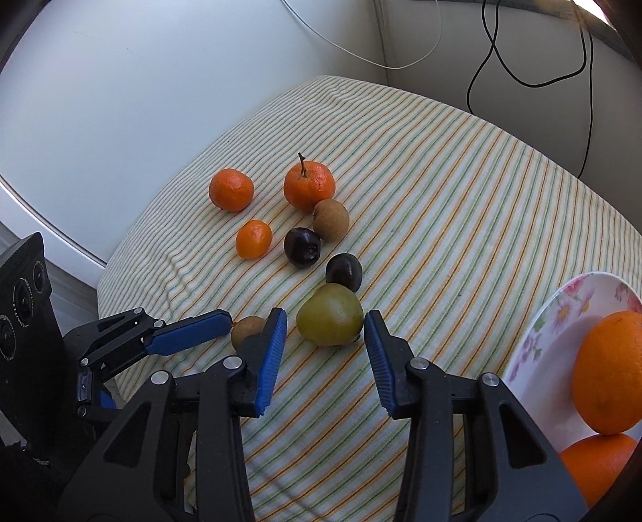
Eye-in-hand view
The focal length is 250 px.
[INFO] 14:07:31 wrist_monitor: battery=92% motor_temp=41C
[request] From this vantage point, how far off is the spot at (442, 286) (inches)? Roughly is fine. Answer in JSON.
[reply] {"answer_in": 5}
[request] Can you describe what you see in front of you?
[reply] Black gripper fingers with blue tips reach toward a round green fruit on a striped cloth, with small orange, brown and dark fruits behind it and a floral dish of orange fruit to the right.
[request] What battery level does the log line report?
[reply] 92%
[request] Measured from the camera, is the spot at (260, 455) farther than the spot at (138, 270)? Answer in JSON.
[reply] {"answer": false}
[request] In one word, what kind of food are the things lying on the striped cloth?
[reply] Fruit
[request] From the camera, how far is the green pear at pixel (330, 315) (inches)? Roughly is fine. Answer in JSON.
[reply] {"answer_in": 4}
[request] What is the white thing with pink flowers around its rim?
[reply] It is a dish holding orange fruit.
[request] Say how far the spot at (419, 355) is from the green pear at pixel (330, 315). Report lengths in inches. Roughly is fine. Answer in JSON.
[reply] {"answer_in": 2}
